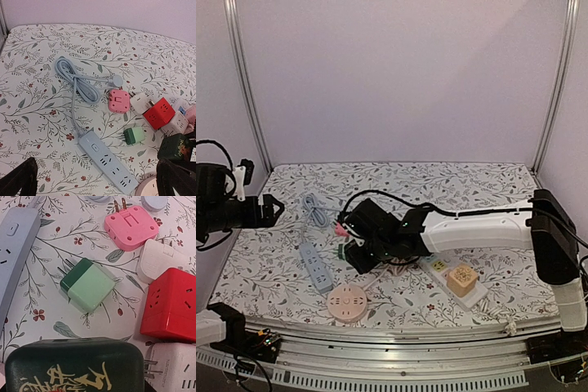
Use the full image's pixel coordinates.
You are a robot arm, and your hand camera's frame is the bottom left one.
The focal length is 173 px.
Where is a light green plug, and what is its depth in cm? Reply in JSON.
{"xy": [88, 285], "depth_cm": 16.9}
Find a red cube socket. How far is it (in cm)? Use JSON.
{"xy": [180, 305], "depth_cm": 12.8}
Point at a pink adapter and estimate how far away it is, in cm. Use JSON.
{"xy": [131, 227], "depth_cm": 20.1}
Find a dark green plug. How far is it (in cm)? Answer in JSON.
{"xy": [76, 376], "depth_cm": 5.8}
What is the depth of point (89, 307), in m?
0.17
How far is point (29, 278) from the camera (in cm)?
20.1
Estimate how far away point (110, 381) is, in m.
0.06
